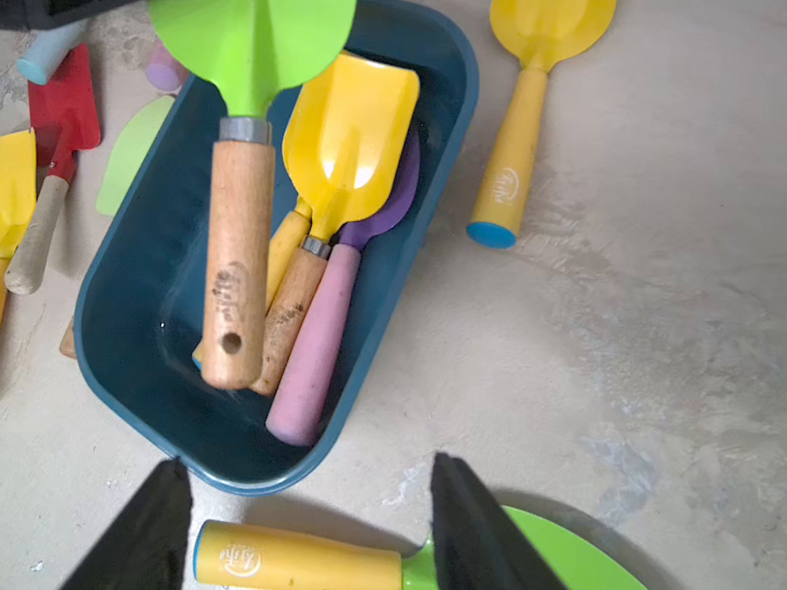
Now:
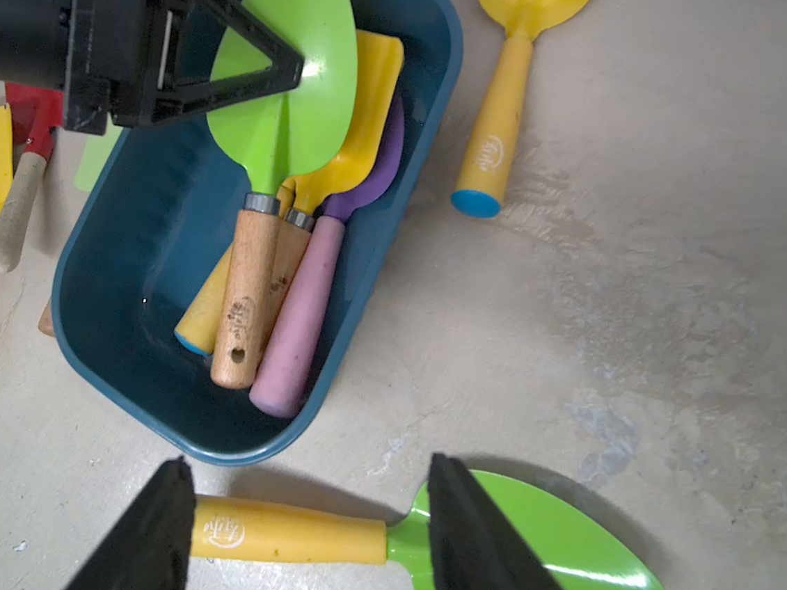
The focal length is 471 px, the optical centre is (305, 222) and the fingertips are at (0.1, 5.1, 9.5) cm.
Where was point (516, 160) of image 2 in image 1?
[532, 190]
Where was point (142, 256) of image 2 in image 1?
[161, 279]
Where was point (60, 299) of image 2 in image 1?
[82, 321]
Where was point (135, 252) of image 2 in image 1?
[153, 275]
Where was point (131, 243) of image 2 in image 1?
[149, 266]
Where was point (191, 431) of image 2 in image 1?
[207, 458]
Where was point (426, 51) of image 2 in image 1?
[442, 82]
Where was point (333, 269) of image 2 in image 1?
[349, 297]
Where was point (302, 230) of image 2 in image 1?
[318, 258]
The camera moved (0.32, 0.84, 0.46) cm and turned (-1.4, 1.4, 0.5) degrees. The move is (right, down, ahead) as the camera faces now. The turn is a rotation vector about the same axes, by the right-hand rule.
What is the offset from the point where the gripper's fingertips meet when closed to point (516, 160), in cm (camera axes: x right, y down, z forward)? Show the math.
In image 1: (532, 190)
Lens distortion: small, but non-square pixels can throw off triangulation
Depth by eye: about 27.2 cm
Right of the camera: about 12.2 cm
Down from the camera: about -3.3 cm
From the fingertips = (right, down, depth) - fingertips = (12.2, -3.3, 27.2) - (0.1, 5.1, 9.5) = (12.1, -8.4, 17.7) cm
Between the fingers? no
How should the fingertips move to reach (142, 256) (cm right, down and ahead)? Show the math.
In image 1: (161, 279)
Lens distortion: small, but non-square pixels can throw off triangulation
Depth by eye: about 30.3 cm
Right of the camera = (x - centre x) * depth / focal length = (142 - 305) * 30.3 / 471 = -10.5 cm
Down from the camera = (y - centre y) * depth / focal length = (256 - 222) * 30.3 / 471 = 2.2 cm
From the fingertips = (right, down, depth) - fingertips = (-10.5, 2.2, 30.3) - (0.1, 5.1, 9.5) = (-10.6, -2.9, 20.8) cm
Between the fingers? no
